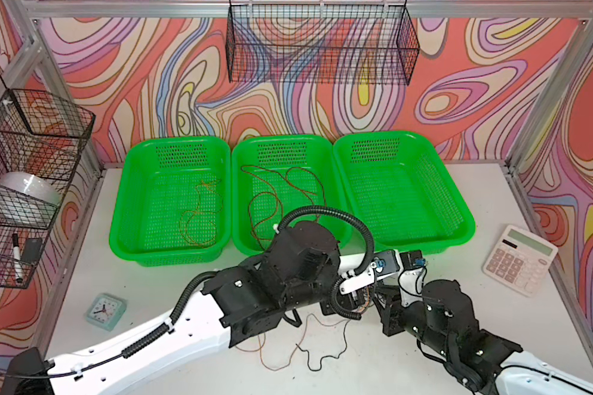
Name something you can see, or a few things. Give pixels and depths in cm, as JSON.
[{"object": "small green alarm clock", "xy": [106, 311], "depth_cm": 91.9}]
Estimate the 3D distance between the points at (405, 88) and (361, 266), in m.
0.702
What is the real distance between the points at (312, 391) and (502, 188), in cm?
77.8
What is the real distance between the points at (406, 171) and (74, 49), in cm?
88.4
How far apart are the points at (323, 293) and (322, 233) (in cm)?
9.6
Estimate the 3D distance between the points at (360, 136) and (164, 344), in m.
0.866
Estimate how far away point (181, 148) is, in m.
1.174
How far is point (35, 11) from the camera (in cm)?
90.4
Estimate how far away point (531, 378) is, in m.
0.558
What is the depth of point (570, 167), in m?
1.046
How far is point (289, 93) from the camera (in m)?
1.119
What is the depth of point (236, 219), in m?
0.995
